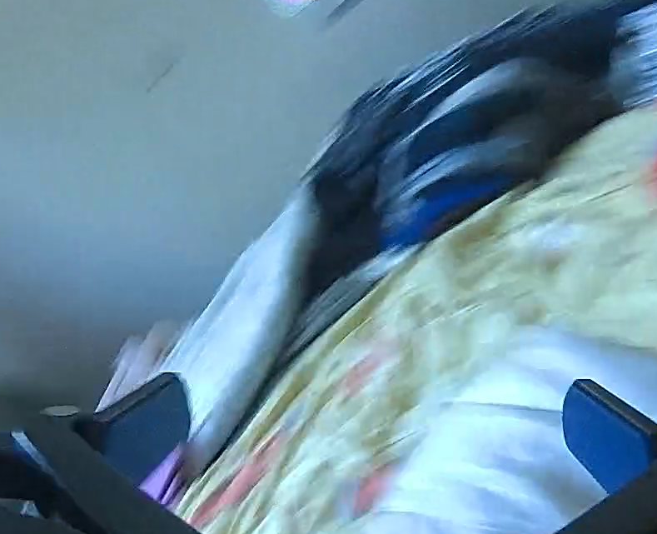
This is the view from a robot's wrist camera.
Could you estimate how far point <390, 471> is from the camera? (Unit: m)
0.50 m
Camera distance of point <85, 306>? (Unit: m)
2.20 m
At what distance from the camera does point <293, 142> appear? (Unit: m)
2.11 m
